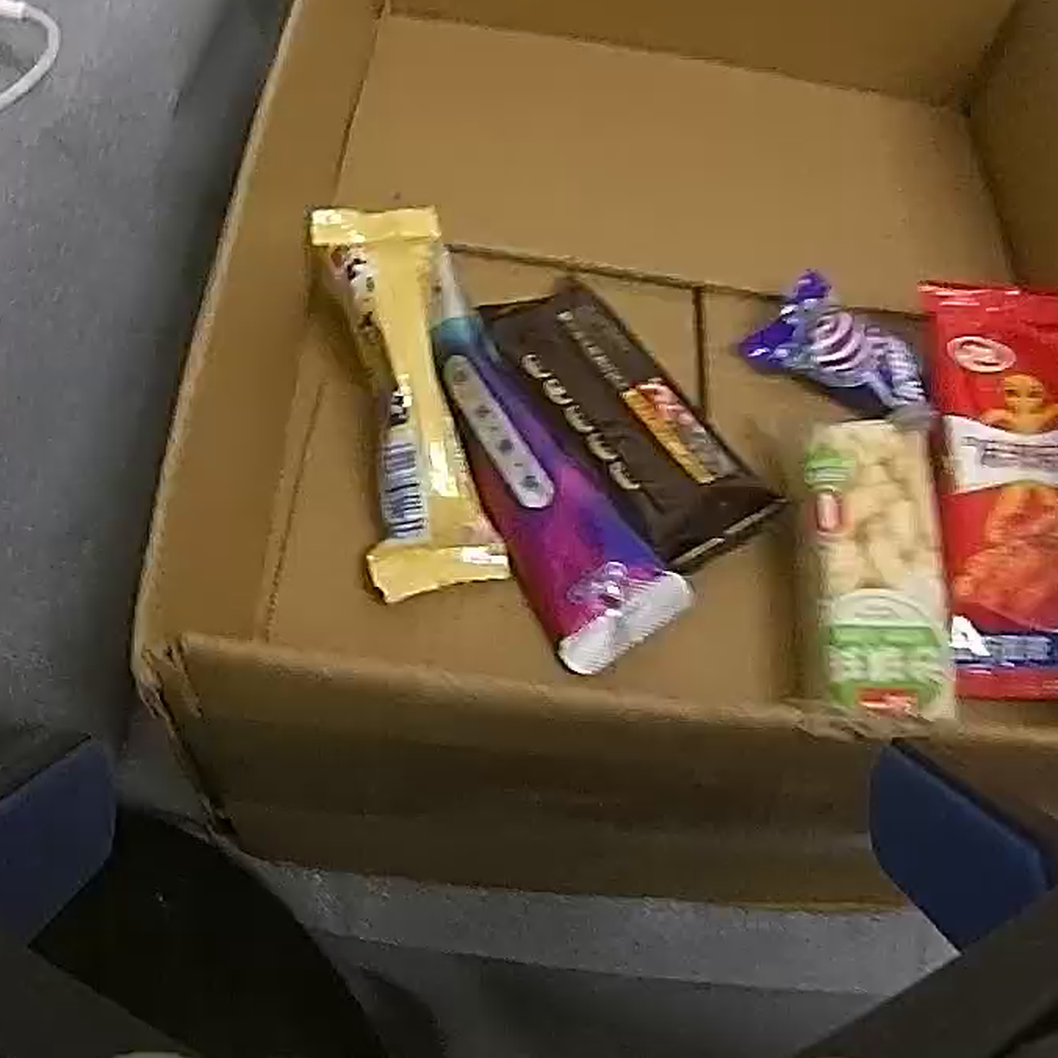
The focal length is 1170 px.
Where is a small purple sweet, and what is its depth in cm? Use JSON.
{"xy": [811, 338], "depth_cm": 37.6}
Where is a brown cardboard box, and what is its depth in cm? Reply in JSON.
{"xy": [689, 77], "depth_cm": 46.7}
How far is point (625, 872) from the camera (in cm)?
30.3
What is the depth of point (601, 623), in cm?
32.1
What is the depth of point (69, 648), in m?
0.30
